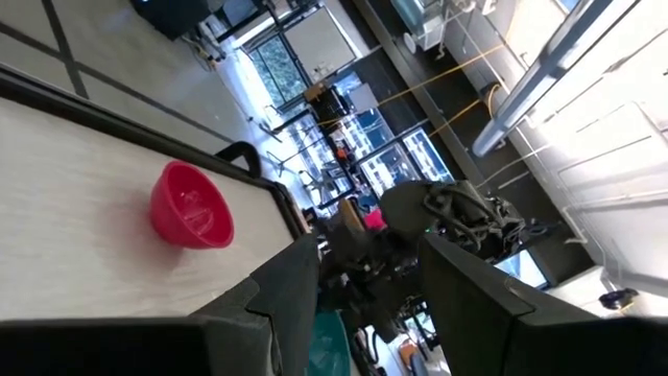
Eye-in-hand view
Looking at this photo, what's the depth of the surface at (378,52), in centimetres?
453.4 cm from the camera.
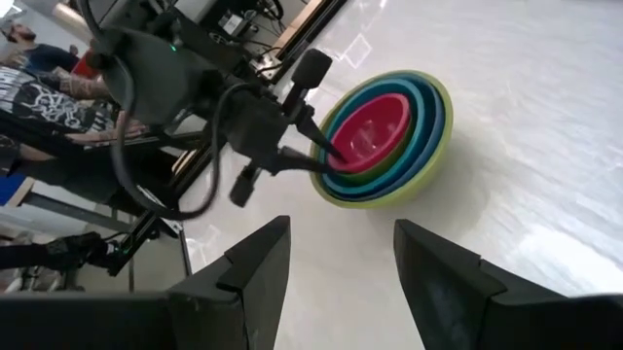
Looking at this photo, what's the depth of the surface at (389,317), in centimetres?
32.8 cm from the camera.
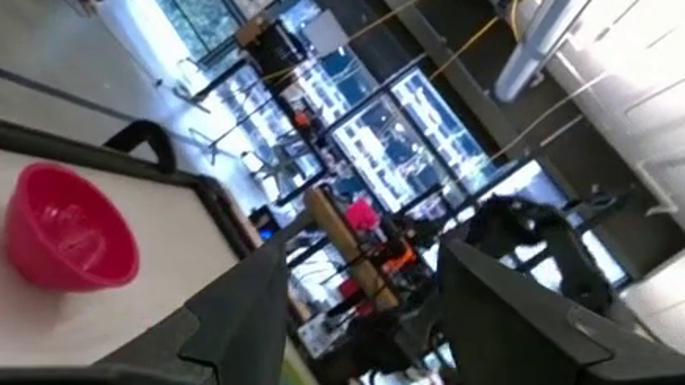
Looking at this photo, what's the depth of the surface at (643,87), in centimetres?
363.8 cm from the camera.
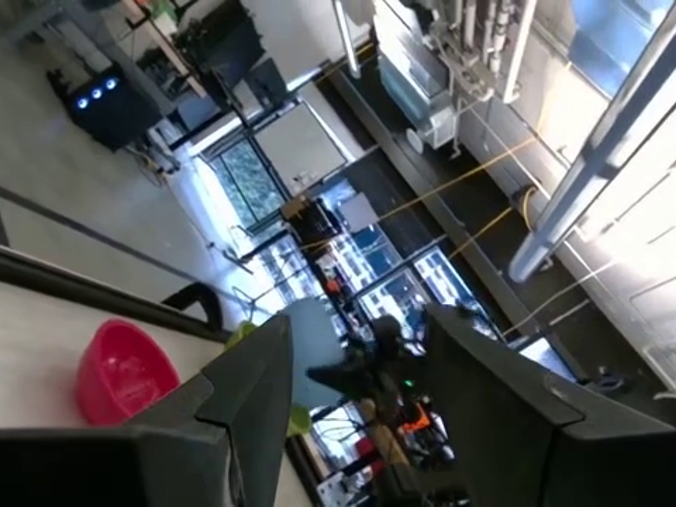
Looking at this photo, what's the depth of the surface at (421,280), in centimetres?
439.8 cm from the camera.
